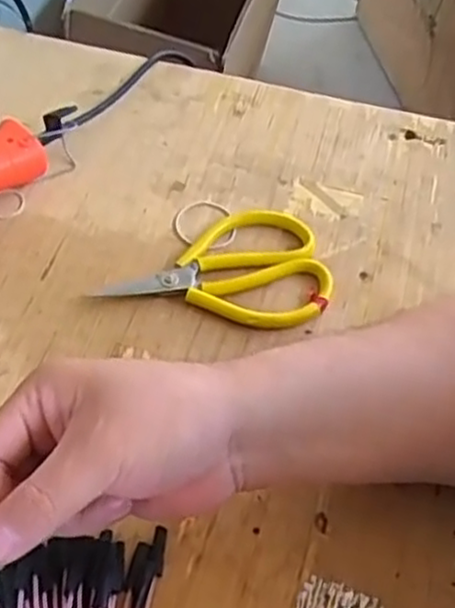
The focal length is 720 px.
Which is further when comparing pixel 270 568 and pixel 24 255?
pixel 24 255

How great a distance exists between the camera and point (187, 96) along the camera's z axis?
2.001ft

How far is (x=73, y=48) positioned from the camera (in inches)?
24.93

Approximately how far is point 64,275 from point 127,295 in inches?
1.90

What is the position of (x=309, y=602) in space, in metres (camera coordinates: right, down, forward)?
(0.041, 0.150, 0.369)

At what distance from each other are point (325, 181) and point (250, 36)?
3.214ft

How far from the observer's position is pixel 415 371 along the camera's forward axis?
14.51 inches

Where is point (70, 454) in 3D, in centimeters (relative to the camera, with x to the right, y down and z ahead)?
(-6.4, 6.2, 29.1)

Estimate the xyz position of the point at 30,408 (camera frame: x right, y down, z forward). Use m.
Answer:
(-0.089, 0.047, 0.320)

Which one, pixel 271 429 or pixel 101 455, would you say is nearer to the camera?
pixel 101 455

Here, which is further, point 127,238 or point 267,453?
point 127,238

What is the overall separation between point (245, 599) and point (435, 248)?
289 millimetres

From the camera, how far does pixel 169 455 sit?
304 mm

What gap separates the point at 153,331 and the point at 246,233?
4.37 inches

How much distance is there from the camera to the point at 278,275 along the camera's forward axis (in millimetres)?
502

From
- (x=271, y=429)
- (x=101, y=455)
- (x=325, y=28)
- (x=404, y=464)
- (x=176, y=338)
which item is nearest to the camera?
(x=101, y=455)

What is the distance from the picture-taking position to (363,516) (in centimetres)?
41.3

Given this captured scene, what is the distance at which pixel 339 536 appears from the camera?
40.5cm

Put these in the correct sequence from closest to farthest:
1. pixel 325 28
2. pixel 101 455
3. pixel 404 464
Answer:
pixel 101 455 → pixel 404 464 → pixel 325 28

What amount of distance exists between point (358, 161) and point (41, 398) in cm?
36.2

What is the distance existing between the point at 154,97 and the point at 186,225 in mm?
140

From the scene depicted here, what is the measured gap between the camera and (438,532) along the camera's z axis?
412 mm

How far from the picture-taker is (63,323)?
46.7 cm
